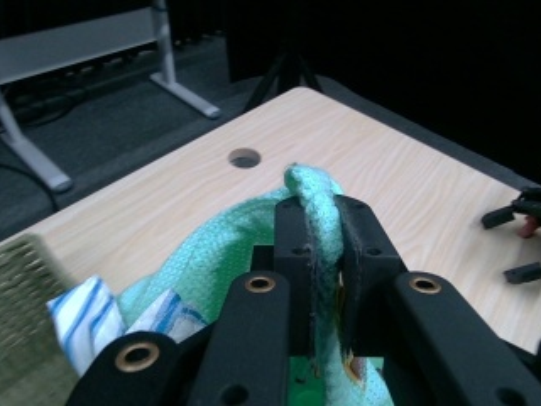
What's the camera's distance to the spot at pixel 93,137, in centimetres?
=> about 161.5 centimetres
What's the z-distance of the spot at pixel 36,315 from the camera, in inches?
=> about 13.5 inches
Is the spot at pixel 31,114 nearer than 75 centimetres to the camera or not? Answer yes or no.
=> no
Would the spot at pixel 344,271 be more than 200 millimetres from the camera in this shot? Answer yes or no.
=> no
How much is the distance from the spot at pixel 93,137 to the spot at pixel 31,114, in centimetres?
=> about 34.3 centimetres
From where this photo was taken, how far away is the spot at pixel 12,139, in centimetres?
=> about 148.1 centimetres
